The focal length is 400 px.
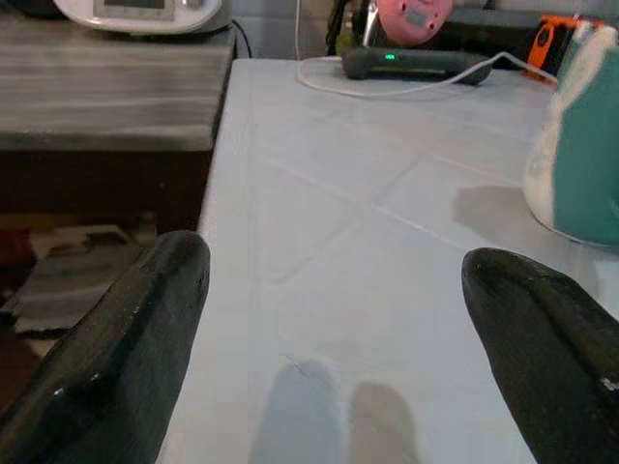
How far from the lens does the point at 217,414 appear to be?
12.4cm

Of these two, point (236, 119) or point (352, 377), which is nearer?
point (352, 377)

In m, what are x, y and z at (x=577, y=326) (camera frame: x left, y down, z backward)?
(-0.044, 0.016, -0.065)

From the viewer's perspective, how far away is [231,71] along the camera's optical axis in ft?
1.78

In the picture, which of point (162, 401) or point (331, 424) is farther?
point (331, 424)

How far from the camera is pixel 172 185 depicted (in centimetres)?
36.3

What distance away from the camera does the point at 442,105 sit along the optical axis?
440 millimetres

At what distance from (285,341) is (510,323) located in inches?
3.50

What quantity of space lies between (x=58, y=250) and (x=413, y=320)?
3.178ft

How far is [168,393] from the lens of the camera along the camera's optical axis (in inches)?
2.94

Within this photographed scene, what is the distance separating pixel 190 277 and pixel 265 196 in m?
0.16

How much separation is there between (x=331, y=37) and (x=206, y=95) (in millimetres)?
548

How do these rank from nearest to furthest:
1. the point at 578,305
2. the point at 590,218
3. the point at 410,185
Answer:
1. the point at 578,305
2. the point at 590,218
3. the point at 410,185

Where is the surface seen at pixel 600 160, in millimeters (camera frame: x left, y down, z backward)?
(-136, -34, -186)

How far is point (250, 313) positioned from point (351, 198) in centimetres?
11.2

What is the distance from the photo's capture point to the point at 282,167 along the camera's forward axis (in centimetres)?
28.0

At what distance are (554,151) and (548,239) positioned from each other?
0.158ft

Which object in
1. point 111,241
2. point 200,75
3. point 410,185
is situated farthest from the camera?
point 111,241

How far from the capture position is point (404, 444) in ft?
0.39

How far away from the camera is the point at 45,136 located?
31.4 cm

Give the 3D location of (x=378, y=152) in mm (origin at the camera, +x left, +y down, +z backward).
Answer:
(-52, -63, -313)

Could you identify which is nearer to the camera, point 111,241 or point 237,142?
point 237,142

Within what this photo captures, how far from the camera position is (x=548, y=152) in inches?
8.43
